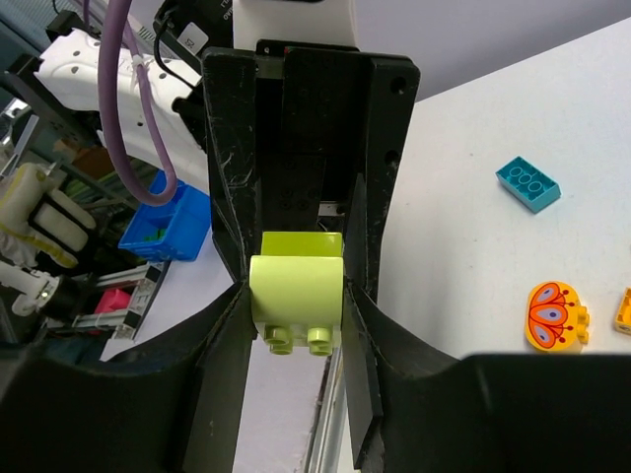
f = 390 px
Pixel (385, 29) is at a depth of 23.5 inches.
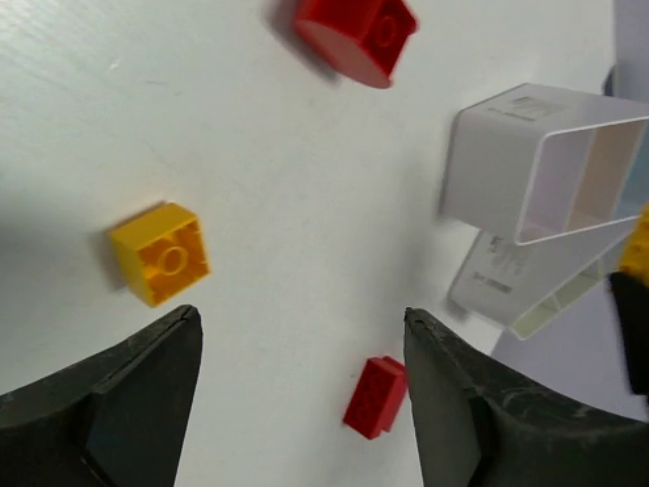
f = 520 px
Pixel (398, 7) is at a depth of 9.3 inches.
